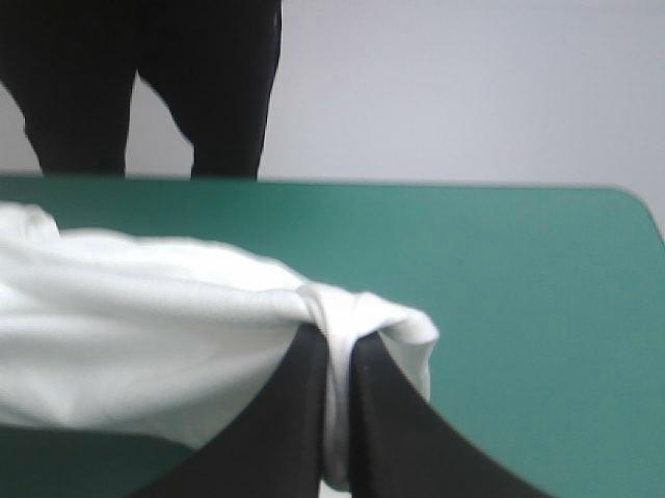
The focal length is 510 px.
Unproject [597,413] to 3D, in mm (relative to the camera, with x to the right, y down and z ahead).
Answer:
(191, 135, 371)

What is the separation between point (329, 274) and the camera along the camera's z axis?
17.02 inches

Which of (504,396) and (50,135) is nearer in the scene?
(504,396)

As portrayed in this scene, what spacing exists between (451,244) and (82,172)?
61.1 centimetres

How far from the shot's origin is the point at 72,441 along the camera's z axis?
0.344 meters

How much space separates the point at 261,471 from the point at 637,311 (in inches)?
17.27

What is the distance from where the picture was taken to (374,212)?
468 millimetres

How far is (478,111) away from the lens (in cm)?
159.2

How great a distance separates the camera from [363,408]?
0.273 ft

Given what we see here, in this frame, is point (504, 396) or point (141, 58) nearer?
point (504, 396)

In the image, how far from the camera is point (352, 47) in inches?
68.21

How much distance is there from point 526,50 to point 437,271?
5.254 feet

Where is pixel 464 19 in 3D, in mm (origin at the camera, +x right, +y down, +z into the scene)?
(482, -742, 1862)

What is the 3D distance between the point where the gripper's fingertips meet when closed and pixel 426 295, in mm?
312

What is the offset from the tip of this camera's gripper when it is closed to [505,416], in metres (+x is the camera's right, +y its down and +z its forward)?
(0.123, 0.105, 0.247)

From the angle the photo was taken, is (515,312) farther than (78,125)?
No

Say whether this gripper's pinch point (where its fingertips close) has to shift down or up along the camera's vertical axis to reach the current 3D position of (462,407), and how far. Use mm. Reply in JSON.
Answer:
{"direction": "down", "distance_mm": 99}

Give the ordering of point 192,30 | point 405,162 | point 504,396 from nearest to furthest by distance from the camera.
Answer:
point 504,396 < point 192,30 < point 405,162

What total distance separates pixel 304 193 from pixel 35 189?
243 mm

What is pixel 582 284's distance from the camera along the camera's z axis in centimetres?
43.0

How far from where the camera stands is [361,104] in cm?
157.7

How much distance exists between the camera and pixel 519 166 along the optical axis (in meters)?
1.475

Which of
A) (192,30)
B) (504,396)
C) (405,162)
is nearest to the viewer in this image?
(504,396)

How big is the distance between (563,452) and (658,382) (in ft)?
0.321

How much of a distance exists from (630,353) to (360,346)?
0.376 meters

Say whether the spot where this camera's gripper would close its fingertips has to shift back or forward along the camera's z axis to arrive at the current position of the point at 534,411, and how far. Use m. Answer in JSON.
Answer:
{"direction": "forward", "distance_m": 0.248}

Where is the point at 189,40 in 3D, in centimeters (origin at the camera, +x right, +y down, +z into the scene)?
(-16.3, -21.3, 59.6)
